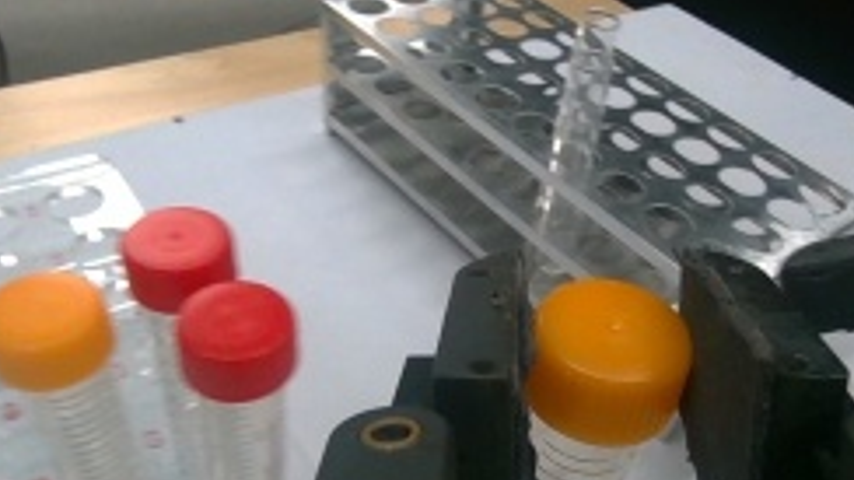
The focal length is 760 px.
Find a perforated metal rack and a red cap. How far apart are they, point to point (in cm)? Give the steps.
Perforated metal rack: at (449, 50), depth ≈ 33.5 cm
Red cap: at (239, 327), depth ≈ 13.2 cm
Gap in the image plane ≈ 11.7 cm
Depth gap = 33.5 − 13.2 = 20.3 cm
Distance = √(gap in the image plane² + depth gap²) = √(11.7² + 20.3²) = 23.4 cm
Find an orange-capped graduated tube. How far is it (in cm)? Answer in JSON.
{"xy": [610, 366], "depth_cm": 9.3}
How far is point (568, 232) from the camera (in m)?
0.293
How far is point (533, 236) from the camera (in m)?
0.302
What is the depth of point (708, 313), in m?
0.094
